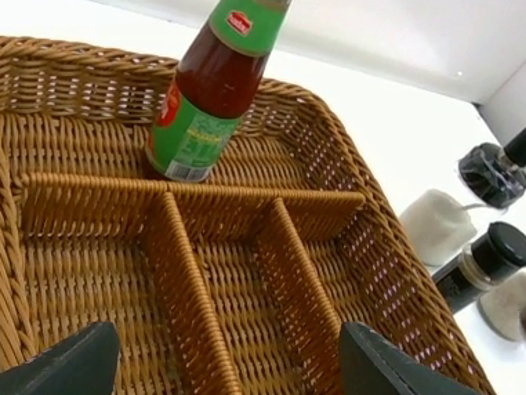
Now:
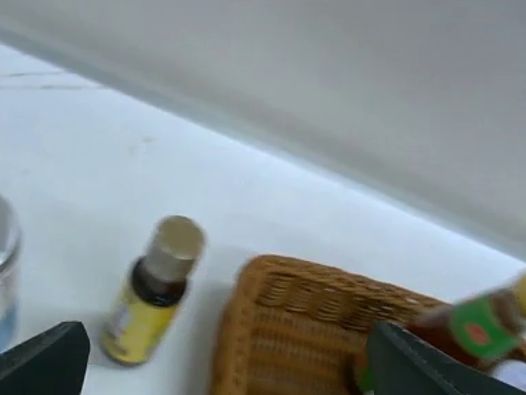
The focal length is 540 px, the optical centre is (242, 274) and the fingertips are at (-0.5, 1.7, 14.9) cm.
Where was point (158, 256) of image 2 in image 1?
out of view
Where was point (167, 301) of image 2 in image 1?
out of view
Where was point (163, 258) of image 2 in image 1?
out of view
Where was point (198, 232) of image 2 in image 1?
out of view
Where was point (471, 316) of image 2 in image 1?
[229, 6]
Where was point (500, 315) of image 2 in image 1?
out of view
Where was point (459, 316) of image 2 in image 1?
[217, 15]
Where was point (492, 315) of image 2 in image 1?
out of view
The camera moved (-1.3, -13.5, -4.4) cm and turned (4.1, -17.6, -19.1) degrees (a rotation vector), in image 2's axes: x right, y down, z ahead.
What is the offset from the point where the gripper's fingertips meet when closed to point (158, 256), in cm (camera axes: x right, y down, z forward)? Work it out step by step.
Same point in image 1: out of view, so can't triangulate
Estimated depth ≈ 28.6 cm
Right of the camera = (x - centre x) * depth / focal length = (158 - 242) * 28.6 / 540 = -4.4 cm
Down from the camera = (y - centre y) * depth / focal length = (256 - 274) * 28.6 / 540 = -1.0 cm
From the fingertips = (right, down, depth) - fingertips = (-4.4, -1.0, 28.6) - (-0.5, 1.7, 14.9) = (-3.9, -2.7, 13.7) cm
Between the fingers? no
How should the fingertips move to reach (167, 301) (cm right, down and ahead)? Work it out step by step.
Same point in image 1: out of view, so can't triangulate
Estimated depth ≈ 31.7 cm
Right of the camera = (x - centre x) * depth / focal length = (167 - 242) * 31.7 / 540 = -4.4 cm
Down from the camera = (y - centre y) * depth / focal length = (301 - 274) * 31.7 / 540 = 1.6 cm
From the fingertips = (right, down, depth) - fingertips = (-4.4, 1.6, 31.7) - (-0.5, 1.7, 14.9) = (-3.9, -0.1, 16.8) cm
Between the fingers? no
